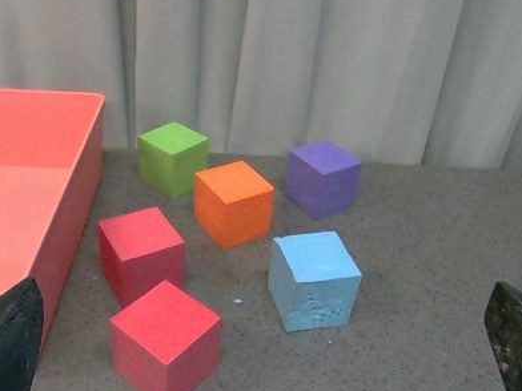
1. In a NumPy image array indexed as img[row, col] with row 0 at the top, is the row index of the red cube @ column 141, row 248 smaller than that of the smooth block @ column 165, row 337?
Yes.
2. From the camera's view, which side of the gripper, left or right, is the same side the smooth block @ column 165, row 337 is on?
Left.
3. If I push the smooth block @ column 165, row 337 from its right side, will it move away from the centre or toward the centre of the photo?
Away from the centre.
